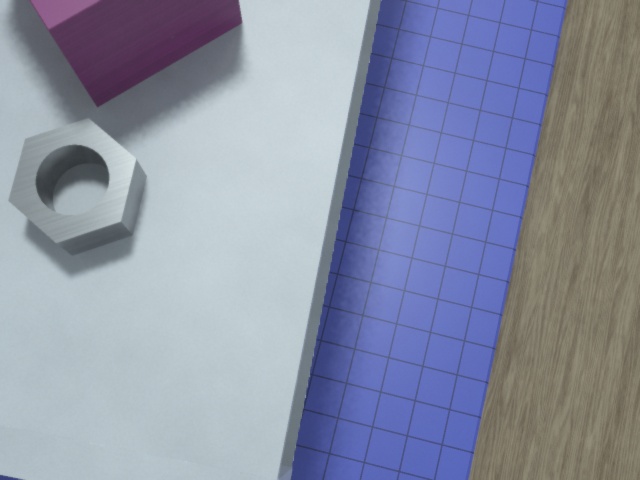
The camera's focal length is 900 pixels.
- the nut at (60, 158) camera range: 310 mm
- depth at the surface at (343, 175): 526 mm
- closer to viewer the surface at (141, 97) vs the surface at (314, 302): the surface at (141, 97)
